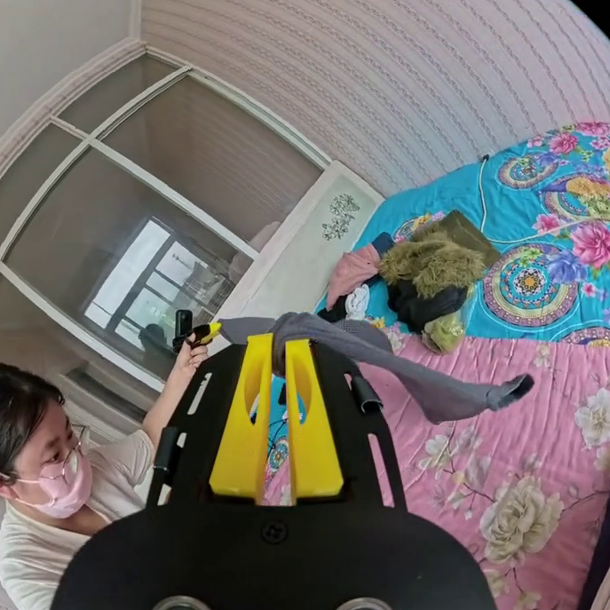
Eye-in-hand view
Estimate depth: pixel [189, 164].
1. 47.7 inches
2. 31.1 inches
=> 1
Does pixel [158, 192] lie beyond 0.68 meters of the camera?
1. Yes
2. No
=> 1
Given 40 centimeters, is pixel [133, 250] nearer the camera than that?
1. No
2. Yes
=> 1
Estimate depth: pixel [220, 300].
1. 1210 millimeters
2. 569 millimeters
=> 1
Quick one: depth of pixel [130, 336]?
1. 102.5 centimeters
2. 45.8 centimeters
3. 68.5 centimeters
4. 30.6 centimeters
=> 1
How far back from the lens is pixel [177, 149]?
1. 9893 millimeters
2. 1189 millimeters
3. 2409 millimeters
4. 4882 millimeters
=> 2
